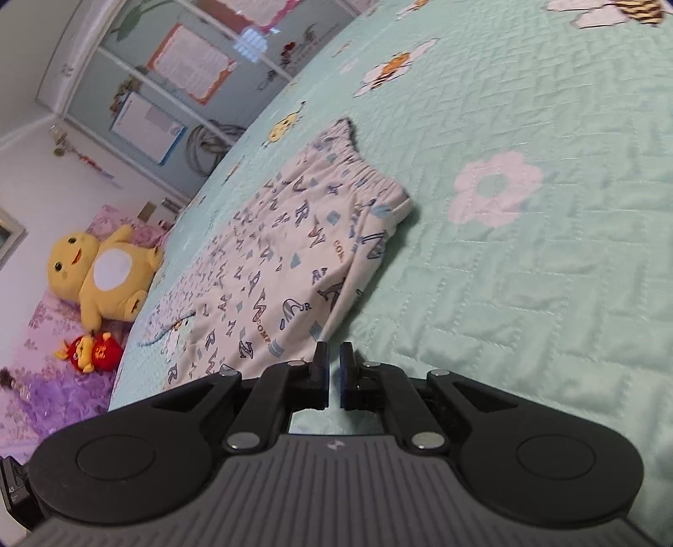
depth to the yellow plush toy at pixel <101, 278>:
43.8 in
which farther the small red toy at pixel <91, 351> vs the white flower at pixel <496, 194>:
the small red toy
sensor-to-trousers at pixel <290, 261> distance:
10.1 in
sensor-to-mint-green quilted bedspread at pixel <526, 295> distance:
4.2 in
